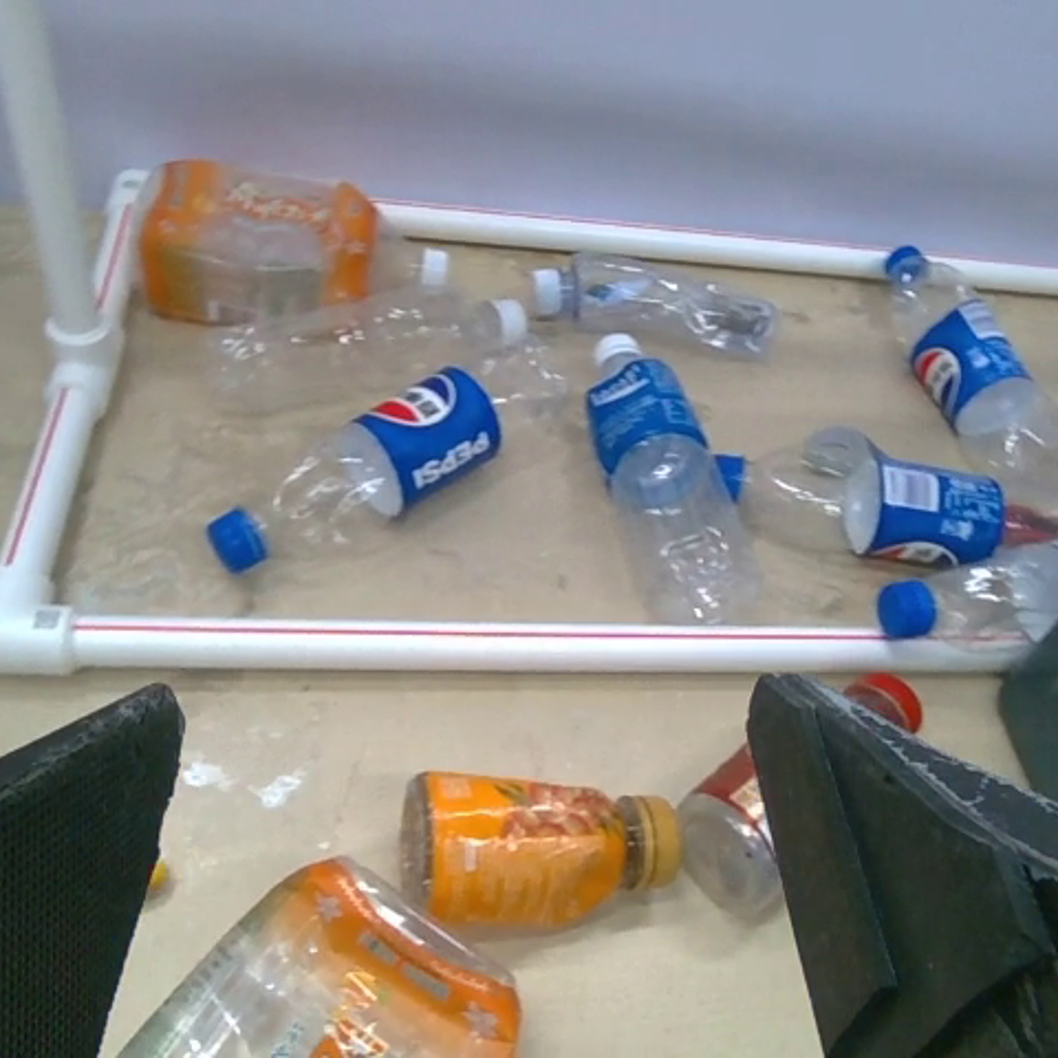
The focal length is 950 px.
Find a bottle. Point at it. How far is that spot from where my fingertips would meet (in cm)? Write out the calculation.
Where the fingertips would meet: pixel (483, 691), depth ≈ 14.8 cm
Bottle: pixel (521, 849), depth ≈ 38.4 cm
Forward = object depth - fingertip depth = 38.4 - 14.8 = 23.6 cm
Right of the fingertips ≈ 0.4 cm
Down from the fingertips ≈ 10.3 cm
Total distance = sqrt(forward^2 + right^2 + down^2) = sqrt(23.6^2 + 0.4^2 + 10.3^2) = 25.8 cm
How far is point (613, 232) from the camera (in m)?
0.746
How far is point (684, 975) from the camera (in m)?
0.420
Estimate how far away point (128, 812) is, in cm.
12.4
